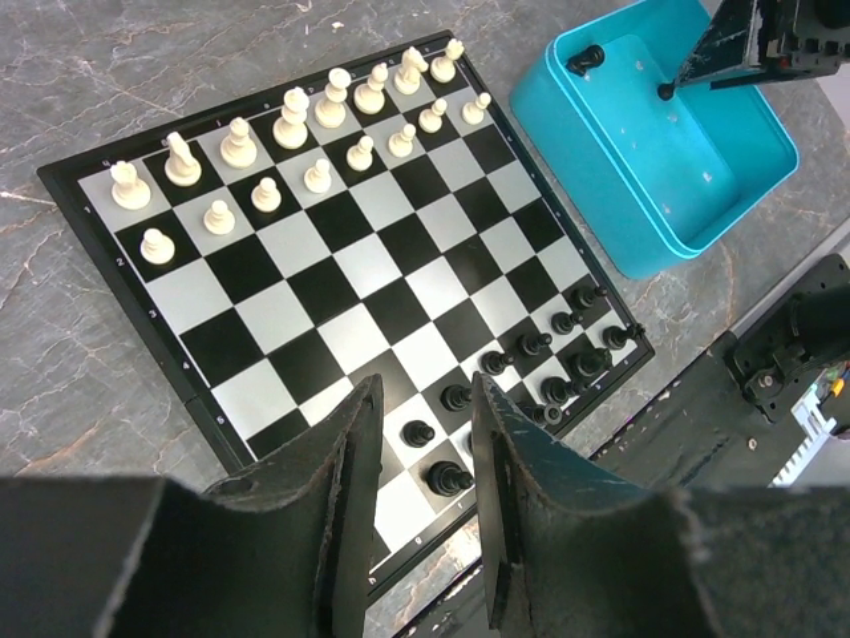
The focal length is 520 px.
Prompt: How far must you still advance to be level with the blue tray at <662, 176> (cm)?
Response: 29.9

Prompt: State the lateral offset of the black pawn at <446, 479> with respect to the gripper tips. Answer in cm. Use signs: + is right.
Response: 1.0

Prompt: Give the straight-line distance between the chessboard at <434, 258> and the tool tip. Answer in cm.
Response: 19.1

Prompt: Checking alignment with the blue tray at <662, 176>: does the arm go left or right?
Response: right

